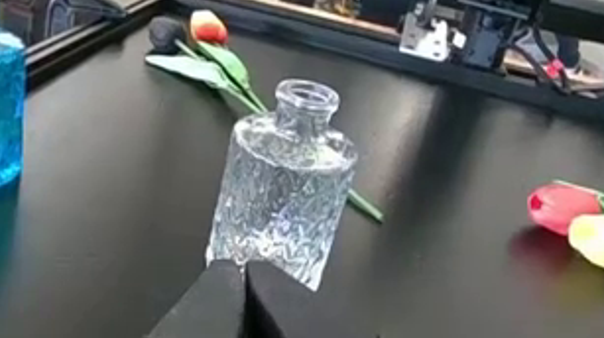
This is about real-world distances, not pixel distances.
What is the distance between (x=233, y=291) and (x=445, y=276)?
32.5 centimetres

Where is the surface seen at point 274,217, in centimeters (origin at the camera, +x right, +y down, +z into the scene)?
(-1.4, 2.3, 30.7)

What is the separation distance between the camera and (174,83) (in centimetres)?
55.8

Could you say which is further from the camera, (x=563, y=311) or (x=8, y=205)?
(x=563, y=311)

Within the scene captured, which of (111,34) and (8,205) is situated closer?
(8,205)

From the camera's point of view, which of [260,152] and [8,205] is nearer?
[260,152]

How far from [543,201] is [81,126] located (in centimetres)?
32.6

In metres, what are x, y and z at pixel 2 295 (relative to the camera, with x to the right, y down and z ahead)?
(-0.143, 0.061, 0.285)

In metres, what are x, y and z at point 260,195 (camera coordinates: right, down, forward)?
(-0.021, 0.013, 0.304)

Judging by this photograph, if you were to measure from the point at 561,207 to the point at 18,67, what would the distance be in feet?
1.193

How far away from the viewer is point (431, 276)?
393 millimetres

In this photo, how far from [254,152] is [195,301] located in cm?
21.4

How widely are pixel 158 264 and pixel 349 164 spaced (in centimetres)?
11.6

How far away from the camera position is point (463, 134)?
0.602m

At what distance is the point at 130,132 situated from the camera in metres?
0.461

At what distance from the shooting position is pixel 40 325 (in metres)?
0.276

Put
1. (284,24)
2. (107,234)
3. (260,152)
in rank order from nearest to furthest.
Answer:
(260,152)
(107,234)
(284,24)

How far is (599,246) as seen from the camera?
44.6 centimetres

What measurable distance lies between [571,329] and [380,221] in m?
0.123

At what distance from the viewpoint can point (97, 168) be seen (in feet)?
1.333

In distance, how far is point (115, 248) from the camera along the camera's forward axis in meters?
0.339

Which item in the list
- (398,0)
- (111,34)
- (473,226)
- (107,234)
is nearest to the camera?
(107,234)

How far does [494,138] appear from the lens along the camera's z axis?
1.999 ft
